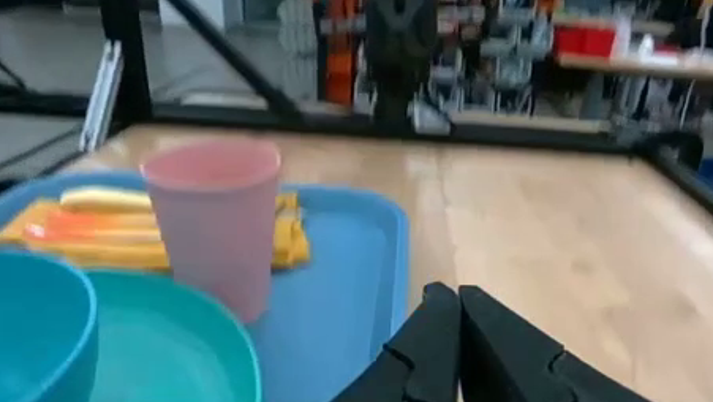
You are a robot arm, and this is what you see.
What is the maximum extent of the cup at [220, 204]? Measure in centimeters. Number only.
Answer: 10.6
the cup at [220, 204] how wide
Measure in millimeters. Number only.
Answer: 67
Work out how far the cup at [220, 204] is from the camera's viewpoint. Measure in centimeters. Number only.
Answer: 30.0
